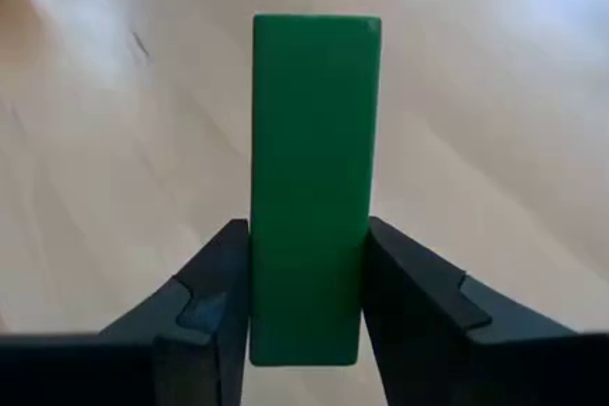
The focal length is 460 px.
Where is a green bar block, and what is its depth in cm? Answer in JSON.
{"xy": [316, 51], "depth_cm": 9.0}
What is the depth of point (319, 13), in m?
0.301
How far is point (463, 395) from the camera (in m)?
0.061
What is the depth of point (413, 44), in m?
0.284
